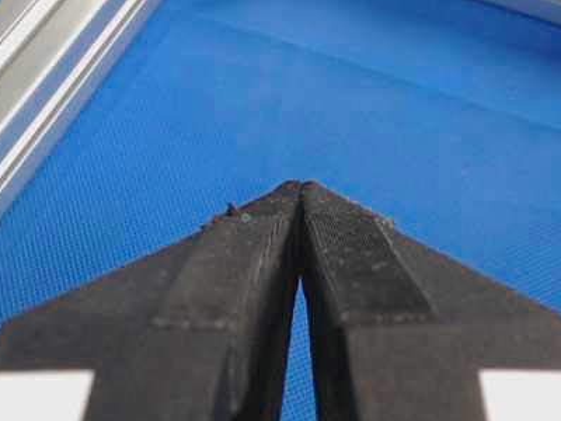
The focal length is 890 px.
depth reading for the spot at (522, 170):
0.255 m
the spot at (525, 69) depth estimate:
0.278 m
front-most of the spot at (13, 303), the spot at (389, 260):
the spot at (389, 260)
